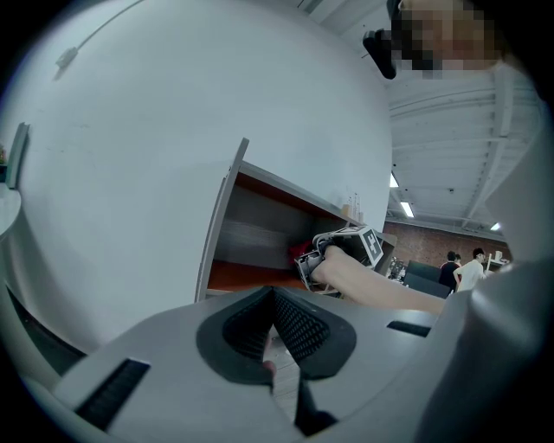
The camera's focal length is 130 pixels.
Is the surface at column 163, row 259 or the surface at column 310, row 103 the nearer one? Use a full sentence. Comparing the surface at column 163, row 259 with the surface at column 310, row 103, the nearer to the camera is the surface at column 163, row 259.
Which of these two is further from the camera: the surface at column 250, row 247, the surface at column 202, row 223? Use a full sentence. Seen from the camera, of the surface at column 250, row 247 and the surface at column 202, row 223 the further one is the surface at column 250, row 247.
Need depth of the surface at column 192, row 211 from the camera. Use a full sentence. The surface at column 192, row 211 has a depth from the camera of 0.286 m.
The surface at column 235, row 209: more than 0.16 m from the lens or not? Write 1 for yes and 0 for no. 1
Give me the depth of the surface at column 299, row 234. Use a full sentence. From the viewpoint of this photo, the surface at column 299, row 234 is 0.428 m away.
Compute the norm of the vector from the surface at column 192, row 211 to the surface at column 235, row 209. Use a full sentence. From the surface at column 192, row 211 to the surface at column 235, row 209 it is 0.105 m.
